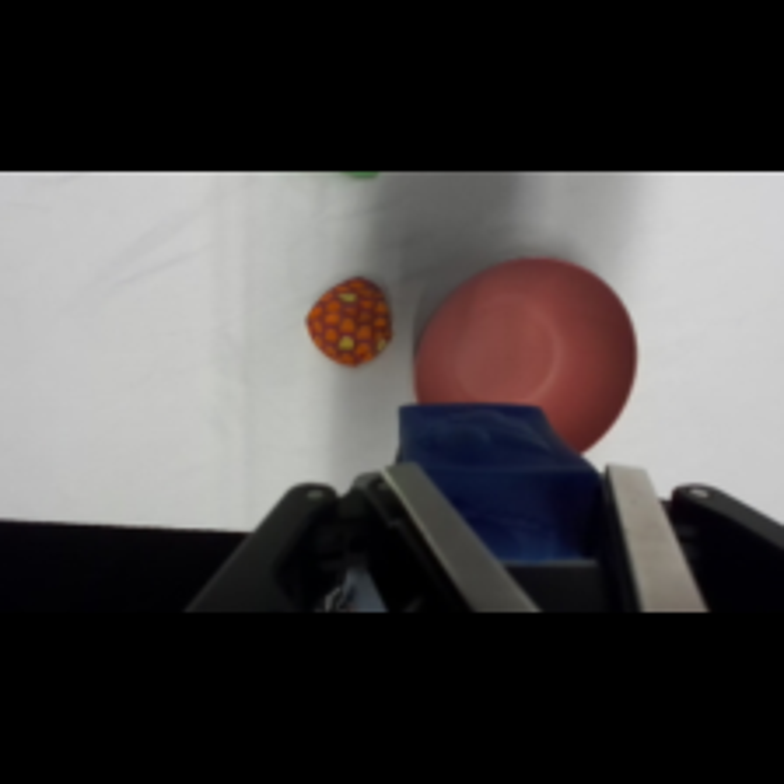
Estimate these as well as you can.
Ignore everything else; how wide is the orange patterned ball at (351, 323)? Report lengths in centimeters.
6.8 cm.

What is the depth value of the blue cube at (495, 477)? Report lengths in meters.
0.118 m.

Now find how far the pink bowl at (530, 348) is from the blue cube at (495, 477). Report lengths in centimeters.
29.5 cm.

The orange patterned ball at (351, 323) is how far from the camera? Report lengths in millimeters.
330 mm.

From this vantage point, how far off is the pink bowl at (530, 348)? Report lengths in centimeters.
38.8 cm.

